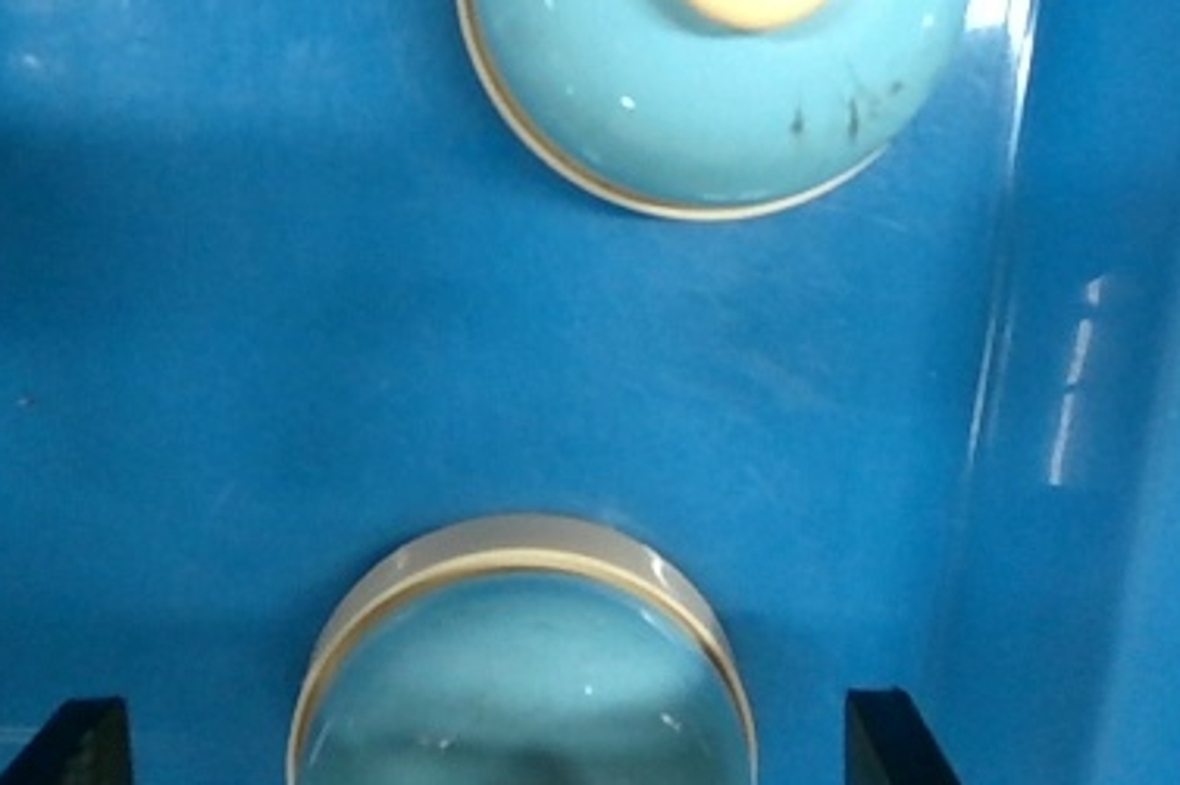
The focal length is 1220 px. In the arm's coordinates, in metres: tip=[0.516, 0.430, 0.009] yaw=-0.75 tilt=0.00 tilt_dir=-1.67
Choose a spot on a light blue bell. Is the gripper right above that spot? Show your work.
Light blue bell: pixel (524, 755)
Going straight down, the gripper lands at: (487, 714)
Gap right in the image ~ 0.006 m
Gap up in the image ~ 0.007 m (measured parallel to the ground, though from here the point appears below the landing spot)
Image right, in the arm's axes = (cos(yaw), sin(yaw)) = (cos(-0.75), sin(-0.75)) = (0.732, -0.682)
Image up, in the arm's axes = (-sin(yaw), cos(yaw)) = (0.682, 0.732)
Move = gap right * image right + gap up * image up = 0.006 * (0.732, -0.682) + 0.007 * (0.682, 0.732) = (0.009, 0.001) m
Goal = tip + move = (0.516, 0.430) + (0.009, 0.001) = (0.525, 0.431) m
Length of the move = sqrt(0.009**2 + 0.001**2) = 0.009 m
Lined up (within 0.02 m)? 0.009 < 0.02, so yes
